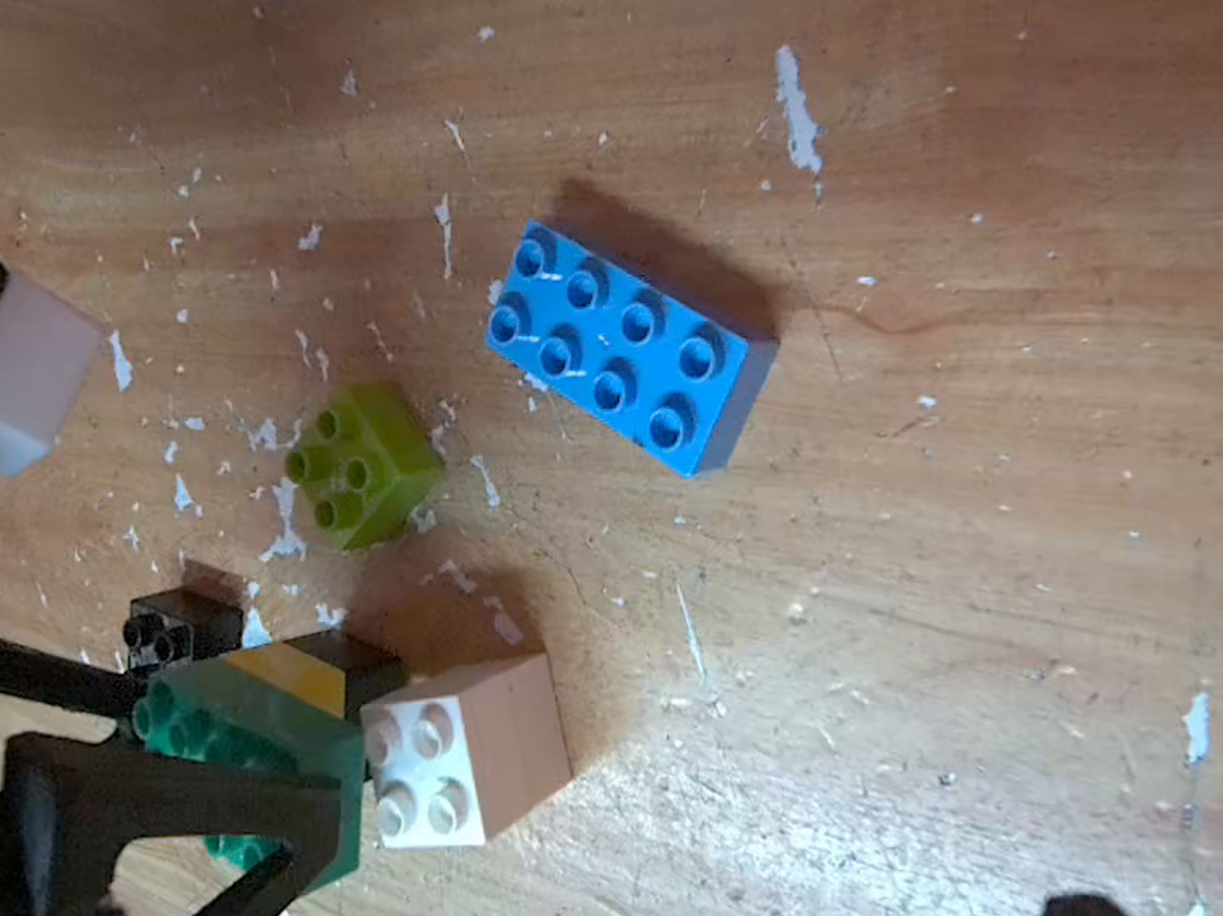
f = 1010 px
What would you say the width of the blue brick located at (609, 345) is? Give it in inches. A rough figure will do.
1 inch

Need depth of the blue brick located at (609, 345) from the camera. Give it in inches. A rough figure will do.
9 inches

